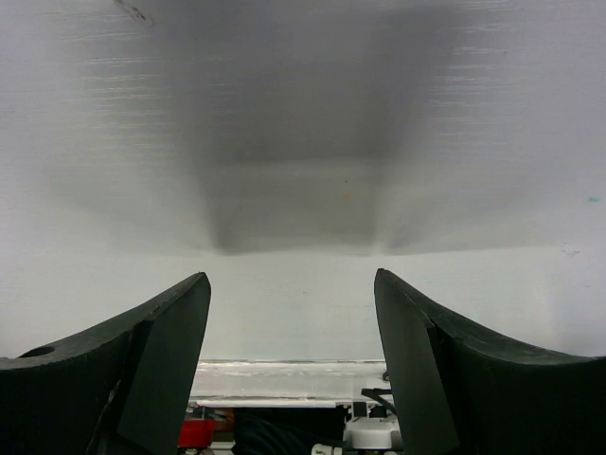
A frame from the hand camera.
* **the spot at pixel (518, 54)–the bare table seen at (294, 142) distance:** 54 mm
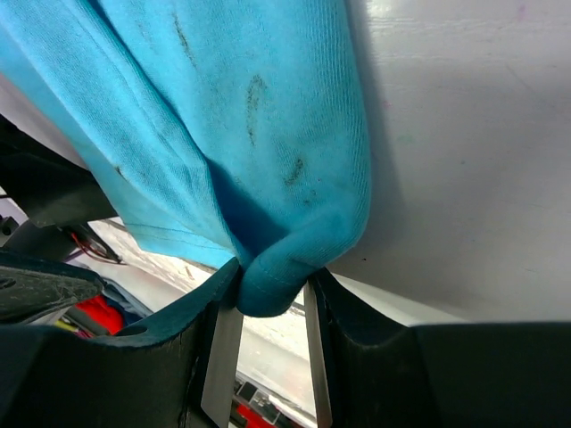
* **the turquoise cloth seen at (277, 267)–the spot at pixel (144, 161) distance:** 65 mm
